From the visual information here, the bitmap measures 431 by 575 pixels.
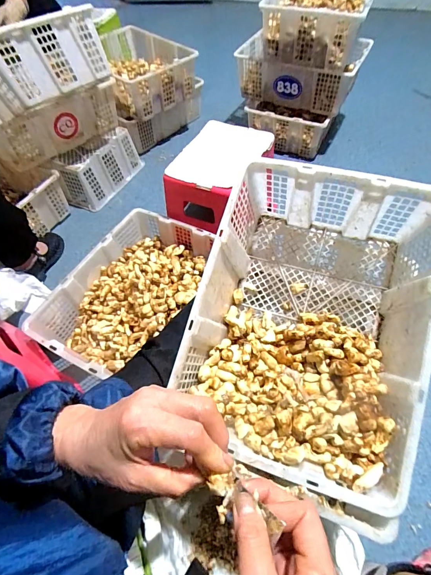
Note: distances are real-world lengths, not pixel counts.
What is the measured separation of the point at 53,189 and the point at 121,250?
0.34 meters

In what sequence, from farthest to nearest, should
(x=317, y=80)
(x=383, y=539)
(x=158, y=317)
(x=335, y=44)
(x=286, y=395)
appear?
(x=317, y=80), (x=335, y=44), (x=158, y=317), (x=286, y=395), (x=383, y=539)

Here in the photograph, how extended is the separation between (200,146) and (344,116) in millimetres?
876

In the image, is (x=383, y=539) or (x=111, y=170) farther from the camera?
(x=111, y=170)

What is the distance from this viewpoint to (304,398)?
1.613 ft

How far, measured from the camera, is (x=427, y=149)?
48.93 inches

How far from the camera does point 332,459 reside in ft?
1.39

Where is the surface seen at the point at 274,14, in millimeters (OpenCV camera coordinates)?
(186, -857, 961)

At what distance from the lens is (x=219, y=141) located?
0.88 metres

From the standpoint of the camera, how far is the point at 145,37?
1197 millimetres

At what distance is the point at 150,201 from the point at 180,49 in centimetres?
55.9

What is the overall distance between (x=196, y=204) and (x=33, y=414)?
0.70m

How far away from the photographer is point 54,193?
105.0 cm

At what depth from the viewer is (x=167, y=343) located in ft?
1.85

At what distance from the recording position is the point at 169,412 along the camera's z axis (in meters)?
0.22

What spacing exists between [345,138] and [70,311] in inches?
50.58

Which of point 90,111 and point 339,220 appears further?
point 90,111

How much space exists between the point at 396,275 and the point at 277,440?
1.235ft

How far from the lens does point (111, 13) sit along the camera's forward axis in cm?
136.7

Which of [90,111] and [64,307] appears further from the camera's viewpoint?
[90,111]

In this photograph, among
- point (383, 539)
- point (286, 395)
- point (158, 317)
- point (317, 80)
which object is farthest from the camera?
point (317, 80)

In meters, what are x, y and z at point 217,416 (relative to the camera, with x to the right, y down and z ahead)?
(0.002, 0.098, 0.232)

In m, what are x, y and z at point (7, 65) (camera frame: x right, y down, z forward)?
(-0.500, -0.533, 0.763)
